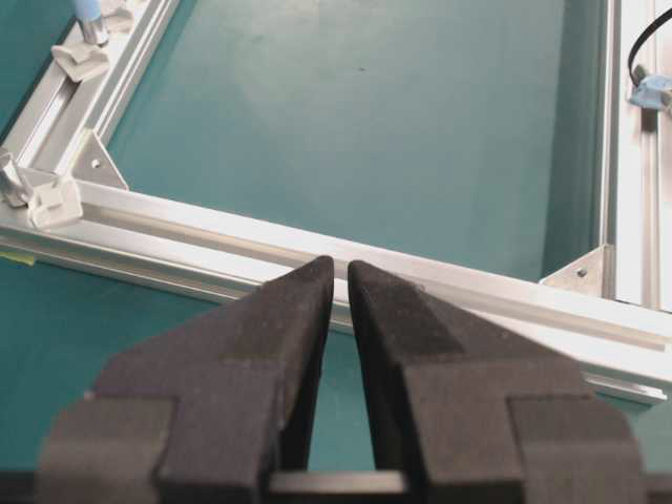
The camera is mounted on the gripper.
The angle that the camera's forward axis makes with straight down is 29 deg.
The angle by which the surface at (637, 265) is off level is 8 deg.
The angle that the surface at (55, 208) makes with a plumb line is 81 deg.
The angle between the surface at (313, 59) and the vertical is 90 deg.
